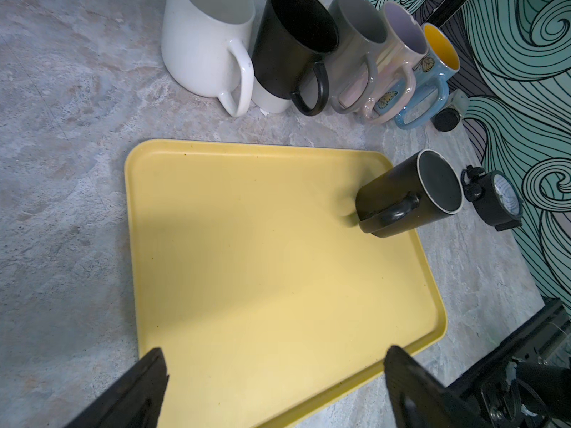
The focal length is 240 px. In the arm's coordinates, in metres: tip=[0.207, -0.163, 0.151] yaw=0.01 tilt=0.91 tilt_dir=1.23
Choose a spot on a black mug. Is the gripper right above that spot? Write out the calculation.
Black mug: pixel (413, 195)
Going straight down, the gripper lands at: (207, 338)
Offset right in the image ≈ 0.196 m
Offset up in the image ≈ 0.133 m
Image right, in the arm's axes = (cos(yaw), sin(yaw)) = (cos(0.01), sin(0.01)) = (1.000, 0.010)
Image up, in the arm's axes = (-sin(yaw), cos(yaw)) = (-0.010, 1.000)
Move = offset right · image right + offset up · image up = 0.196 · (1.000, 0.010) + 0.133 · (-0.010, 1.000) = (0.195, 0.135) m
Goal = tip + move = (0.207, -0.163) + (0.195, 0.135) = (0.402, -0.028) m
Distance to move = √(0.195² + 0.135²) = 0.237 m
Lined up (within 0.02 m)? 0.237 ≥ 0.02, so no
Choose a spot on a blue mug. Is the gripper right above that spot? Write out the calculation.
Blue mug: pixel (437, 67)
Going straight down, the gripper lands at: (207, 338)
Offset right in the image ≈ 0.281 m
Offset up in the image ≈ 0.334 m
Image right, in the arm's axes = (cos(yaw), sin(yaw)) = (cos(0.01), sin(0.01)) = (1.000, 0.010)
Image up, in the arm's axes = (-sin(yaw), cos(yaw)) = (-0.010, 1.000)
Move = offset right · image right + offset up · image up = 0.281 · (1.000, 0.010) + 0.334 · (-0.010, 1.000) = (0.278, 0.337) m
Goal = tip + move = (0.207, -0.163) + (0.278, 0.337) = (0.485, 0.174) m
Distance to move = √(0.278² + 0.337²) = 0.437 m
Lined up (within 0.02 m)? 0.437 ≥ 0.02, so no
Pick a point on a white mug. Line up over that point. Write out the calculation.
White mug: pixel (206, 27)
Going straight down, the gripper lands at: (207, 338)
Offset right in the image ≈ -0.037 m
Offset up in the image ≈ 0.254 m
Image right, in the arm's axes = (cos(yaw), sin(yaw)) = (cos(0.01), sin(0.01)) = (1.000, 0.010)
Image up, in the arm's axes = (-sin(yaw), cos(yaw)) = (-0.010, 1.000)
Move = offset right · image right + offset up · image up = -0.037 · (1.000, 0.010) + 0.254 · (-0.010, 1.000) = (-0.040, 0.254) m
Goal = tip + move = (0.207, -0.163) + (-0.040, 0.254) = (0.167, 0.091) m
Distance to move = √((-0.040)² + 0.254²) = 0.257 m
Lined up before the move (within 0.02 m)? 0.257 ≥ 0.02, so no
